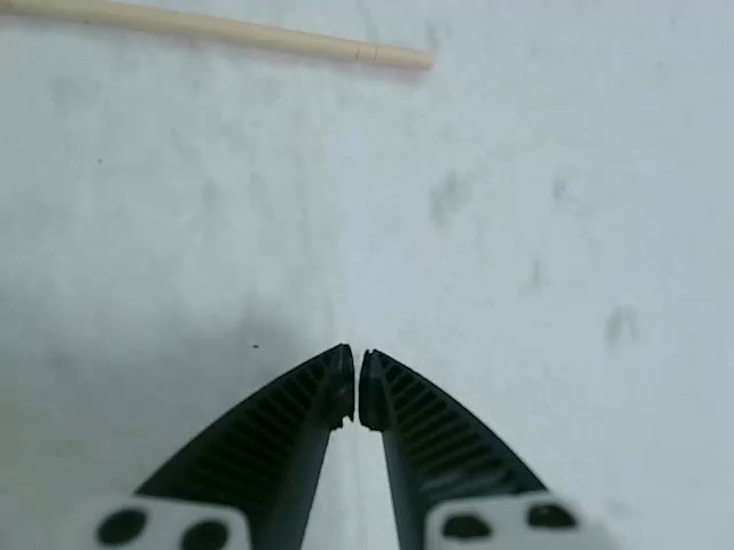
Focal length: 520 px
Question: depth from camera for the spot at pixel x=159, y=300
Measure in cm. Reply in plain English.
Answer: From the viewpoint of this photo, the spot at pixel x=159, y=300 is 15.0 cm away.

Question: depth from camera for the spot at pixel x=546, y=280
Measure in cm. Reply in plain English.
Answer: From the viewpoint of this photo, the spot at pixel x=546, y=280 is 20.3 cm away.

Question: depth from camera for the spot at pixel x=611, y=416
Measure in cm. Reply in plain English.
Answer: From the viewpoint of this photo, the spot at pixel x=611, y=416 is 20.6 cm away.

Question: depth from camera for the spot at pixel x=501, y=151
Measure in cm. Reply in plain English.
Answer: From the viewpoint of this photo, the spot at pixel x=501, y=151 is 20.2 cm away.

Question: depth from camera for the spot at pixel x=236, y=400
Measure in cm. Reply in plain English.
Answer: From the viewpoint of this photo, the spot at pixel x=236, y=400 is 15.4 cm away.

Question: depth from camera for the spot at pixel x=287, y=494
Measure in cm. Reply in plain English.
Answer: From the viewpoint of this photo, the spot at pixel x=287, y=494 is 8.7 cm away.

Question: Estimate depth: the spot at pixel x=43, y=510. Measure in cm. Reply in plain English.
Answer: The distance between the lens and the spot at pixel x=43, y=510 is 13.3 cm.

